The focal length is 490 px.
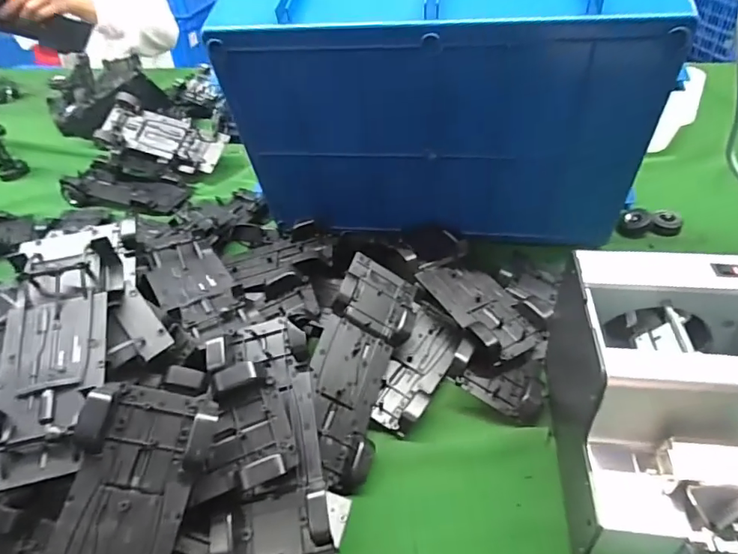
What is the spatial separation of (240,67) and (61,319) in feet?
0.882

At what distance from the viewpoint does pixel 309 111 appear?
505mm

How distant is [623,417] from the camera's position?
13.75 inches

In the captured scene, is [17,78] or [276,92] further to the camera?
[17,78]

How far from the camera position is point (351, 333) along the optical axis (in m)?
0.442

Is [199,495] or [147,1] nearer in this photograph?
[199,495]

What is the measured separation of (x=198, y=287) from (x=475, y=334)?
0.261 metres

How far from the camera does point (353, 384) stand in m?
0.425

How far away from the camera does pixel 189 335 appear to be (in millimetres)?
408

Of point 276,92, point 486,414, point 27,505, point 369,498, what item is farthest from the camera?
point 276,92

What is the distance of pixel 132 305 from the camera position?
403 millimetres

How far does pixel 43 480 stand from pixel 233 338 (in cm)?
15.0

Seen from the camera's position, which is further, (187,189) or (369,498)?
(187,189)

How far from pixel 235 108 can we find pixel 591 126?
1.177 ft

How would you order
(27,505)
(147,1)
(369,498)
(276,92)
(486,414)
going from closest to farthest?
(27,505), (369,498), (486,414), (276,92), (147,1)

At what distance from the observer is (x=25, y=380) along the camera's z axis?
0.346 m

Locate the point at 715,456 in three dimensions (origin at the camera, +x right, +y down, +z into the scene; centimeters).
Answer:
(20.2, 10.4, 28.5)

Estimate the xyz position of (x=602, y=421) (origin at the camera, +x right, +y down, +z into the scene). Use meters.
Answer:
(0.171, 0.106, 0.359)

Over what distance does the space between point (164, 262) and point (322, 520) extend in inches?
11.95

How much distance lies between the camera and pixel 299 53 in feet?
1.518

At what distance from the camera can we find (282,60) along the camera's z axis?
0.465m

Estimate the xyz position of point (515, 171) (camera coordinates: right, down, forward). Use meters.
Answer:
(0.166, -0.120, 0.543)

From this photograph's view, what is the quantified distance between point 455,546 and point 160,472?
0.210 meters
